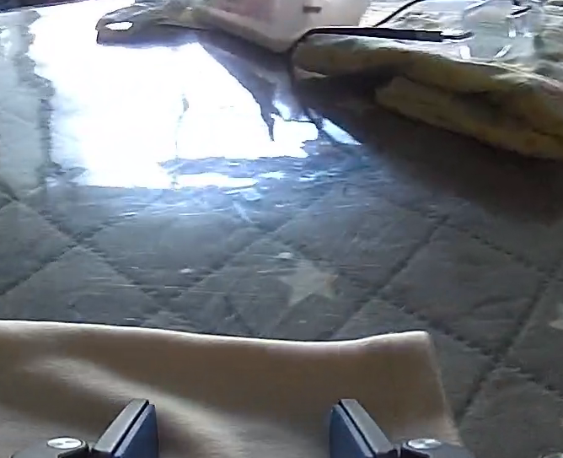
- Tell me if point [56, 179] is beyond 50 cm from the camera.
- No
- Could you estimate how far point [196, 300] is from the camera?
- 21.9 cm
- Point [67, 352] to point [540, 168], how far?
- 25.0 cm
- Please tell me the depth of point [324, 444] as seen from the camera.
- 14.9 cm
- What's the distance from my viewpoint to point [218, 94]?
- 36.9 cm
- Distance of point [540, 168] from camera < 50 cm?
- Yes
